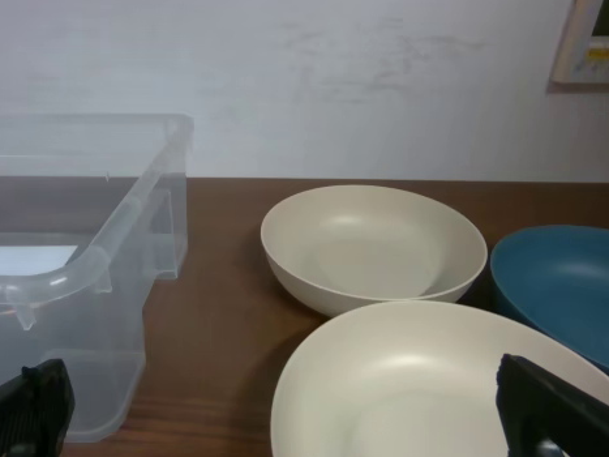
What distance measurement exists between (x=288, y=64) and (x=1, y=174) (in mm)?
363

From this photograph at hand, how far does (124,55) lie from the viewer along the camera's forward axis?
543 millimetres

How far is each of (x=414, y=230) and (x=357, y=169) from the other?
195mm

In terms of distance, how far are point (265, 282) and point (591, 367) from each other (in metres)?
0.250

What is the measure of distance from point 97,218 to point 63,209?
37 millimetres

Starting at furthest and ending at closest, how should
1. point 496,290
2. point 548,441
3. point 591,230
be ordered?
point 591,230, point 496,290, point 548,441

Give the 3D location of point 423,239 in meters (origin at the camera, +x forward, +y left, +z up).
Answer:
(0.449, -0.122, -0.011)

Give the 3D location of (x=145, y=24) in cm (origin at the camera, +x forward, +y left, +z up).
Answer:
(52.6, 20.5, 26.2)

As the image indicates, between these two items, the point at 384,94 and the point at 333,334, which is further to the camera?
the point at 384,94

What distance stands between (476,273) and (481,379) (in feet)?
0.277

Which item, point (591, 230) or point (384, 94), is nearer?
point (591, 230)

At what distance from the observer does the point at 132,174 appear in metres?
0.428

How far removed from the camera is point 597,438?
67mm

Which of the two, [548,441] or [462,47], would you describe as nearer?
[548,441]

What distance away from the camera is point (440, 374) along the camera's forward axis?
30.5 cm

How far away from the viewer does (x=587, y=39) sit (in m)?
0.537

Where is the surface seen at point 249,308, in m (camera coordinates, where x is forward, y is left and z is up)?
(0.367, 0.048, -0.070)

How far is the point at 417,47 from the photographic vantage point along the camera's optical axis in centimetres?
54.9

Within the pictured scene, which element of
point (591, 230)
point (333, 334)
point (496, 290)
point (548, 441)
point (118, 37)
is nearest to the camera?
point (548, 441)

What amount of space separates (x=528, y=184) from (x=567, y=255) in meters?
0.238

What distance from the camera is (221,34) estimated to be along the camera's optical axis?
0.535m

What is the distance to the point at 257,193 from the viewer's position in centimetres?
56.3

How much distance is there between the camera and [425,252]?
43.9cm
